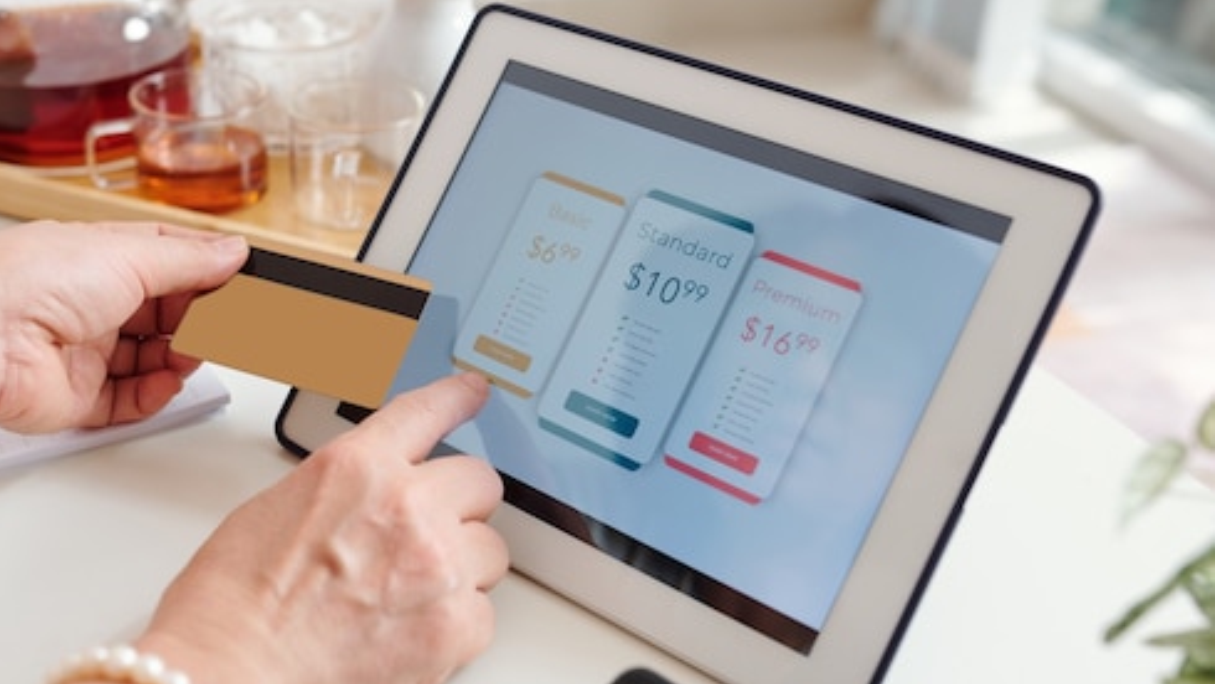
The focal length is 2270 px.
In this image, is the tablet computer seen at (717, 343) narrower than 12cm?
No.
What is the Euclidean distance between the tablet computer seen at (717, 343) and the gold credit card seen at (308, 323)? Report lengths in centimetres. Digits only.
15.9
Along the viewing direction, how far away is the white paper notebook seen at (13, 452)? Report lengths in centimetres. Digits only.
86.0
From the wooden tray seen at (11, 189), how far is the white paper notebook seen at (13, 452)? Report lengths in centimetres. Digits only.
23.2
